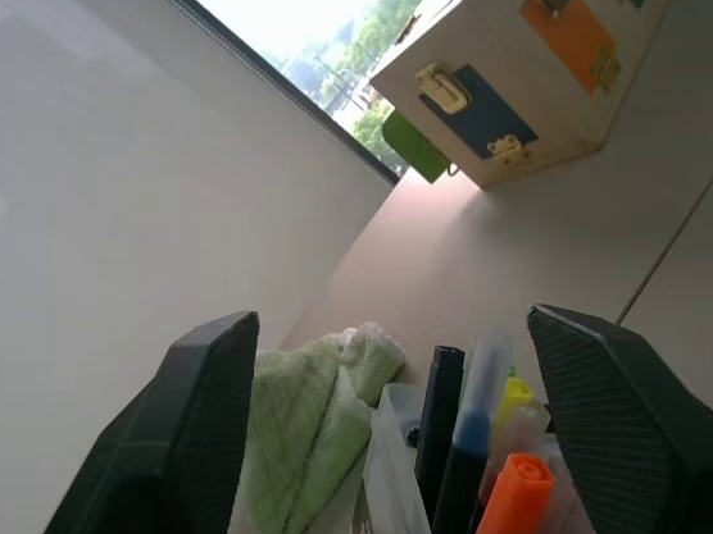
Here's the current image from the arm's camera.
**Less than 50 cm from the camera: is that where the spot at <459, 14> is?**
Yes

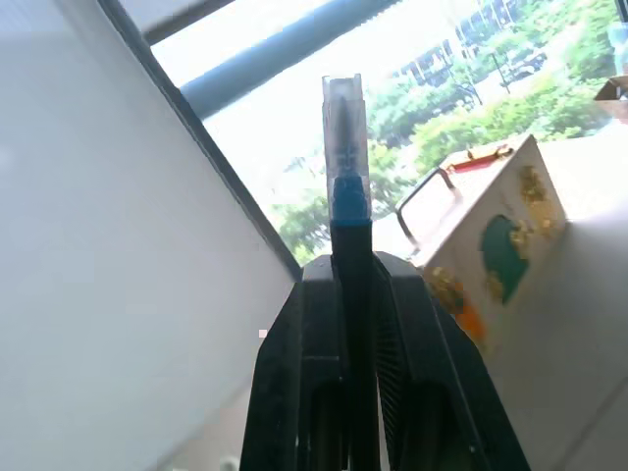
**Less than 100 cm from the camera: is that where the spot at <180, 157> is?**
Yes

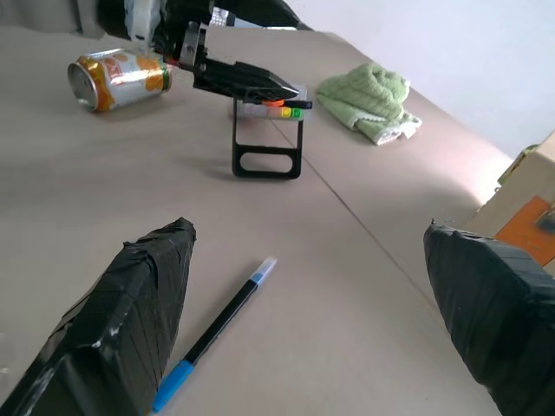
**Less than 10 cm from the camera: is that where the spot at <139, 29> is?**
No

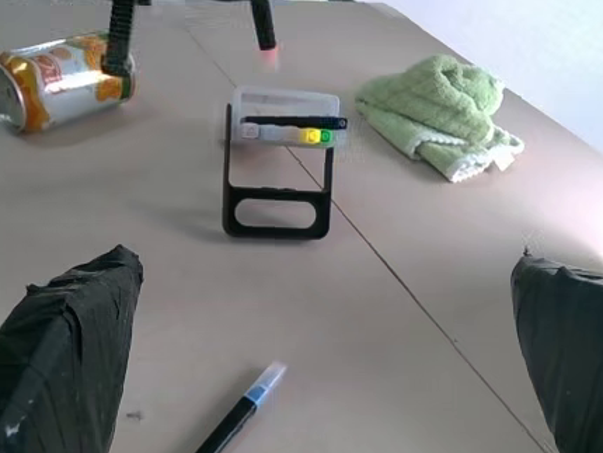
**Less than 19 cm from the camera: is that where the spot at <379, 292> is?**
No

